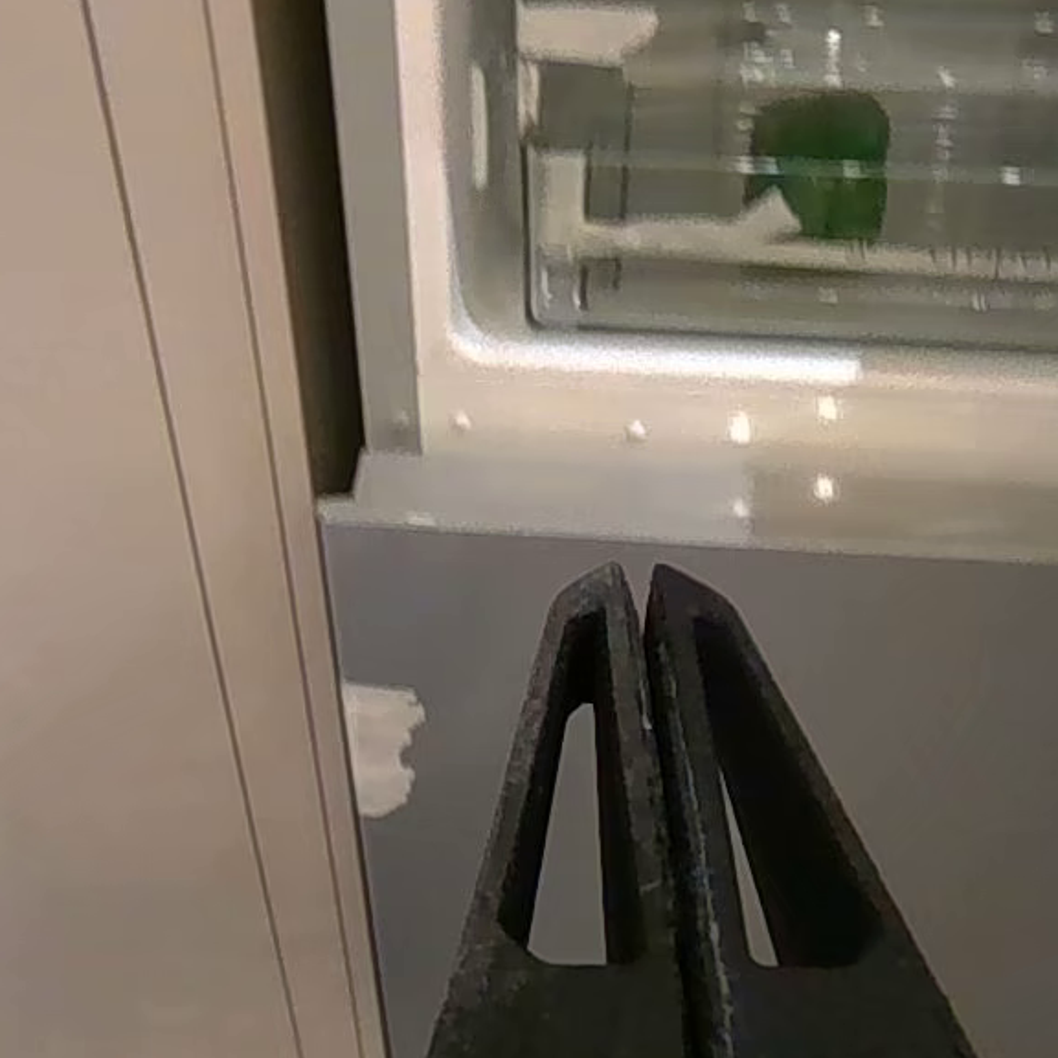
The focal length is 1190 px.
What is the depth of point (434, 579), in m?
0.563
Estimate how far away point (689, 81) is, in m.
0.533
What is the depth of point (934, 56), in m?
0.548
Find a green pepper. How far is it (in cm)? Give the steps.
Location: (823, 131)
Edge pixels: (814, 237), (822, 92)
Apparent size = sqrt((822 - 814)**2 + (237 - 92)**2) = 145 px
Physical size ~ 6.7 cm
Distance = focal length * physical size / apparent size = 1190 * 6.7 / 145 = 55.0 cm
